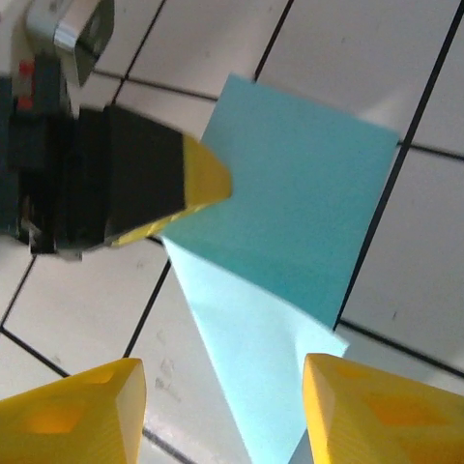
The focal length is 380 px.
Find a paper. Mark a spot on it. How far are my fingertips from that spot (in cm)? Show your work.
Where the fingertips would meet: pixel (221, 377), depth ~ 9.3 cm
Paper: pixel (301, 203), depth ~ 21.4 cm
Forward = object depth - fingertip depth = 21.4 - 9.3 = 12.1 cm
Right of the fingertips ~ 4.7 cm
Down from the fingertips ~ -5.3 cm
Straight-line distance = sqrt(forward**2 + right**2 + down**2) = sqrt(12.1**2 + 4.7**2 + (-5.3)**2) = 14.0 cm
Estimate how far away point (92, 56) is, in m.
0.202
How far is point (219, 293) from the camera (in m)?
0.203
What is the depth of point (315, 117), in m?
0.224
